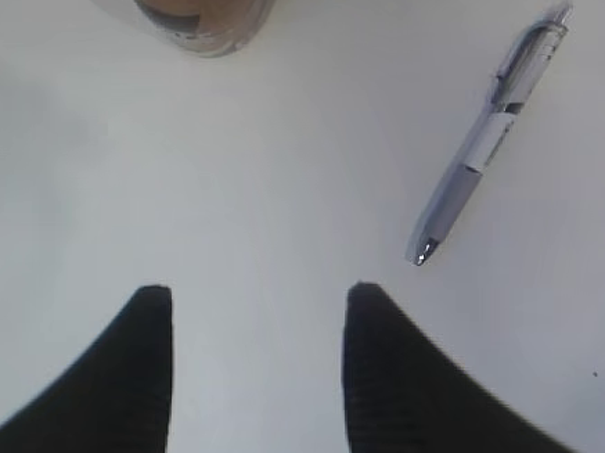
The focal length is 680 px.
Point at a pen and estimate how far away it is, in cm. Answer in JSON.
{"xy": [543, 38], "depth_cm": 33.8}
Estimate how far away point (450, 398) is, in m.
0.08
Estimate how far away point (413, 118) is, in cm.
35.2
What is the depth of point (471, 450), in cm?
7.1
